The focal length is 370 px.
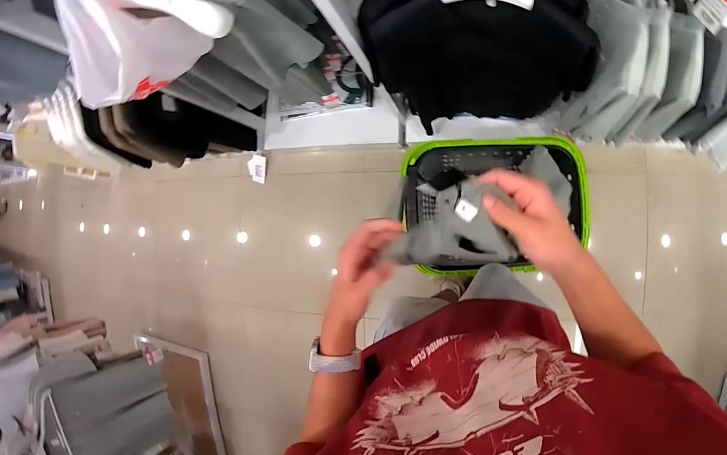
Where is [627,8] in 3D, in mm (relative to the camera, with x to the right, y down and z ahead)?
(501, -428, 473)

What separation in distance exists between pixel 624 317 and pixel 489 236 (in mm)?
184

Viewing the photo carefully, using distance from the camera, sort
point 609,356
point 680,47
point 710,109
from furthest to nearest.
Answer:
point 710,109
point 680,47
point 609,356

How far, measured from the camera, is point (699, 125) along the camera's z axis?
0.556 m

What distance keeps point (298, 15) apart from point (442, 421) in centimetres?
74.8

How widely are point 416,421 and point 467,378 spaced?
69 mm

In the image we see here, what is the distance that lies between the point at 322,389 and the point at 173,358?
178.8 cm

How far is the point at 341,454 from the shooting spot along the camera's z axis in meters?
0.301

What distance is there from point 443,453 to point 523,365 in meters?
0.113

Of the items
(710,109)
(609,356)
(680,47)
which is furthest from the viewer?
(710,109)

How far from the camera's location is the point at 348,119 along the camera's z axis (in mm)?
1434

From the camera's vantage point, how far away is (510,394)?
0.287m

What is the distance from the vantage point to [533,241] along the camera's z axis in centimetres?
29.5

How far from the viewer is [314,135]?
1509 millimetres

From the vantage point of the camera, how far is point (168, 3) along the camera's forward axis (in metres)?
0.418

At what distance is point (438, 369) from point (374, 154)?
1204mm

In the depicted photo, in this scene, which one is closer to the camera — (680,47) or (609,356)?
(609,356)

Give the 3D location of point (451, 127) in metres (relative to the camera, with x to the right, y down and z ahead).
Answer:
(0.314, -0.361, 1.262)

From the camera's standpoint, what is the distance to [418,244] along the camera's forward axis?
1.332 ft

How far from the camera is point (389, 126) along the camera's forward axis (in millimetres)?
1390

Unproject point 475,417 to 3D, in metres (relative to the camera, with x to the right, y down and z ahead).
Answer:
(0.097, 0.177, 0.291)

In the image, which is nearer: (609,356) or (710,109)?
(609,356)
